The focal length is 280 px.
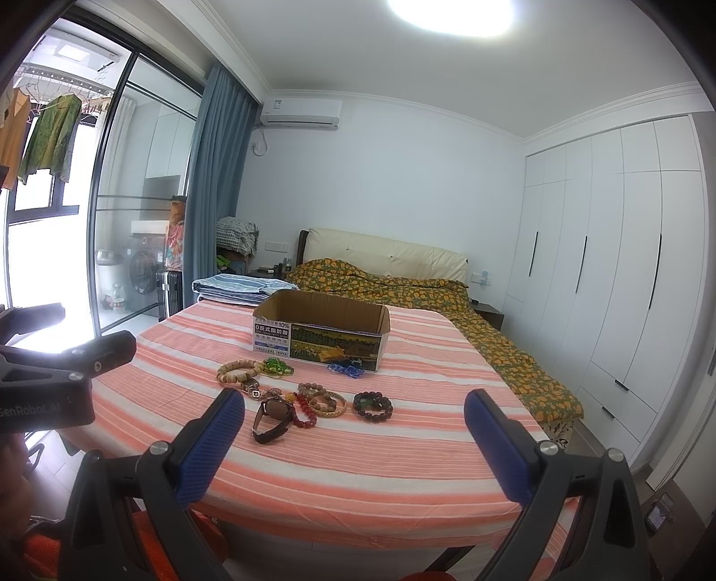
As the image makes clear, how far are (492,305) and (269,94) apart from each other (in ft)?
11.78

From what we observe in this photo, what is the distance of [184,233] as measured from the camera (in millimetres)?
1745

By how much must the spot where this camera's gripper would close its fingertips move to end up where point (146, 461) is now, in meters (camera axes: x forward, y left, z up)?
(-0.069, 0.068, -0.013)

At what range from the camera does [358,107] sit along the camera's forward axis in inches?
95.29

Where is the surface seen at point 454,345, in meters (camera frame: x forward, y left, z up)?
(0.780, -0.306, -0.109)

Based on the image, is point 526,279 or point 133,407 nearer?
point 133,407

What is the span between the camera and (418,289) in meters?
2.51

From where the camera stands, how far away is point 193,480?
0.07m

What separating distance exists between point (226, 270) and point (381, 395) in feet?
7.73

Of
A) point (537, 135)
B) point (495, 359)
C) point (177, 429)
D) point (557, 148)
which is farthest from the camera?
point (537, 135)

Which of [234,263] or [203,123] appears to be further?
[234,263]

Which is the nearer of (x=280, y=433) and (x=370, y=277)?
(x=280, y=433)

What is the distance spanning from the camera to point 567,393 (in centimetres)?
103.7

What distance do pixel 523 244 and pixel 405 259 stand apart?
1.44 metres

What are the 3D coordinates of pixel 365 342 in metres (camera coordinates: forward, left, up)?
(0.558, -0.028, -0.068)

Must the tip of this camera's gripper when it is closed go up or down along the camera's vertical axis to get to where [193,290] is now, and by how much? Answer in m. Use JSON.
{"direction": "up", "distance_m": 0.102}

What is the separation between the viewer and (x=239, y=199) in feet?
8.92

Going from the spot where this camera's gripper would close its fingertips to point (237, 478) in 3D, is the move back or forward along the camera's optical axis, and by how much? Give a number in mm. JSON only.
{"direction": "forward", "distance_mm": 128}

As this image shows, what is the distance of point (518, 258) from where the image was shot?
2715mm

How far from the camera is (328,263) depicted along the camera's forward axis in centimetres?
249.6

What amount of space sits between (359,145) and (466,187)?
1.25m

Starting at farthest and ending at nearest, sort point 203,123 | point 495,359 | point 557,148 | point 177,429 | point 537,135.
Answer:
point 537,135
point 557,148
point 203,123
point 495,359
point 177,429

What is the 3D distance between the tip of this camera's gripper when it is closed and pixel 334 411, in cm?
32.6

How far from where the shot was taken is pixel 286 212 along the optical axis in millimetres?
2755

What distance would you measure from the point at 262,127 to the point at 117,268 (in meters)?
2.26

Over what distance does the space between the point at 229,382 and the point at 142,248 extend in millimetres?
2721

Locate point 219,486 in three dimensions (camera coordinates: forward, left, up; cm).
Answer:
(23.9, 15.1, -20.2)
